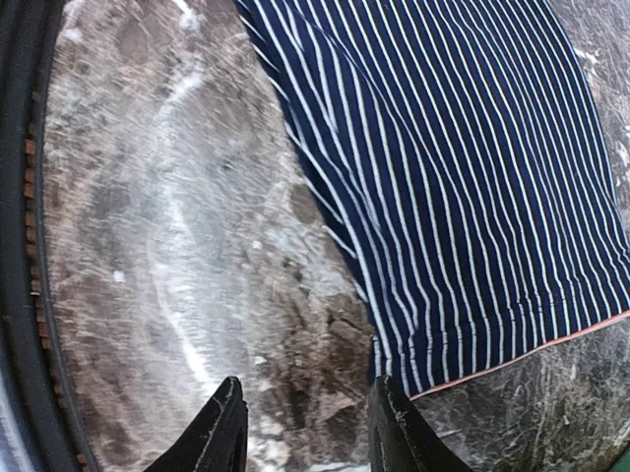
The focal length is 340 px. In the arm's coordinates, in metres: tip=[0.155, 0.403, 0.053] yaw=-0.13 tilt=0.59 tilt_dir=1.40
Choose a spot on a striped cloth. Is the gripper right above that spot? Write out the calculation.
Striped cloth: pixel (443, 127)
Going straight down, the gripper lands at: (305, 375)
Offset right in the image ≈ 0.061 m
Offset up in the image ≈ 0.104 m
Image right, in the arm's axes = (cos(yaw), sin(yaw)) = (cos(-0.13), sin(-0.13)) = (0.992, -0.130)
Image up, in the arm's axes = (-sin(yaw), cos(yaw)) = (0.130, 0.992)
Move = offset right · image right + offset up · image up = 0.061 · (0.992, -0.130) + 0.104 · (0.130, 0.992) = (0.074, 0.095) m
New position = tip + move = (0.155, 0.403) + (0.074, 0.095) = (0.229, 0.498) m
Distance to move = √(0.074² + 0.095²) = 0.120 m
Lined up (within 0.02 m)? 0.120 ≥ 0.02, so no
